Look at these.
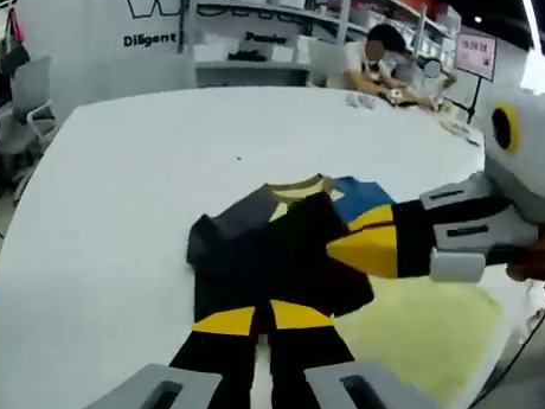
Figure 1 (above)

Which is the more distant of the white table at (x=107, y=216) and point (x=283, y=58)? Point (x=283, y=58).
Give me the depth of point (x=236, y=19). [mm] 2117 mm.
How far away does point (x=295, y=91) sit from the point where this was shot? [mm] 1036 mm.
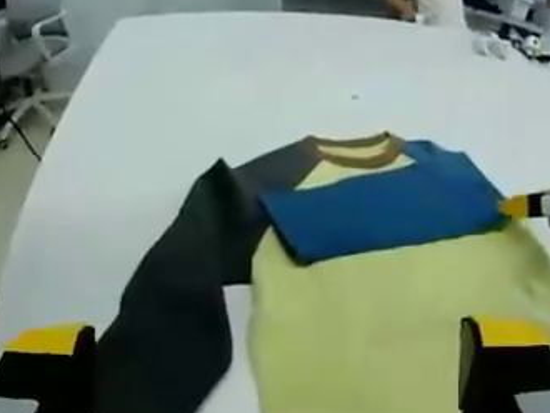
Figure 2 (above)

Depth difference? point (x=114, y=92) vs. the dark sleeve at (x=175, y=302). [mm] 249 mm.
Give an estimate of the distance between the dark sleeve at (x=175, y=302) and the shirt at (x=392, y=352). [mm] 178 mm.
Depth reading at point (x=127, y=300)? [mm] 268 mm.
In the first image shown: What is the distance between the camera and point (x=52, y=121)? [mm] 1280 mm.
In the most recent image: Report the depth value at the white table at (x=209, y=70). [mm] 603 mm.
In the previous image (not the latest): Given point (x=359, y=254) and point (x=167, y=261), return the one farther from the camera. Point (x=167, y=261).
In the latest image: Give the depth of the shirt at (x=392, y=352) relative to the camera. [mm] 256 mm.
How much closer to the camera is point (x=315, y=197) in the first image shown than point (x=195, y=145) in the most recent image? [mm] 275 mm.
